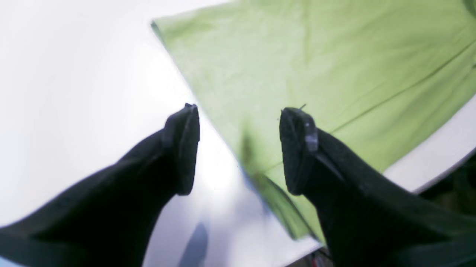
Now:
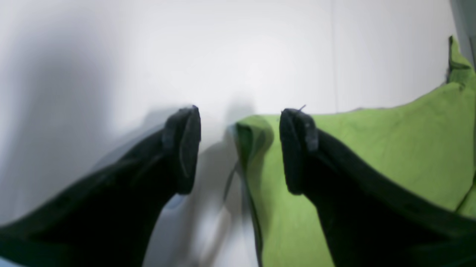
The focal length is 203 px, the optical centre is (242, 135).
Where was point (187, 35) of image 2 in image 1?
out of view
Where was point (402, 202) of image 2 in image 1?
on the gripper
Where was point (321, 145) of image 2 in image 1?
on the gripper
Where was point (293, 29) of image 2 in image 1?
out of view
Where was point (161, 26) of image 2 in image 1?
out of view
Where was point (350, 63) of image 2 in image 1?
out of view
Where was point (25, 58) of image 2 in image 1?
[52, 31]
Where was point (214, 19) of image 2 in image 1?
out of view
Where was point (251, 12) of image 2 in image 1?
out of view
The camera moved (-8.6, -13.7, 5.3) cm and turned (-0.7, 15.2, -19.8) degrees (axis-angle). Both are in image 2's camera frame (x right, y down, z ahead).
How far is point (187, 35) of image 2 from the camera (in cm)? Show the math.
Same point in image 1: out of view, so can't triangulate
Depth by eye ≈ 12.9 cm
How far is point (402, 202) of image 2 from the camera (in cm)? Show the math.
Same point in image 1: it moves with the camera, so can't triangulate
Depth by eye ≈ 5.3 cm
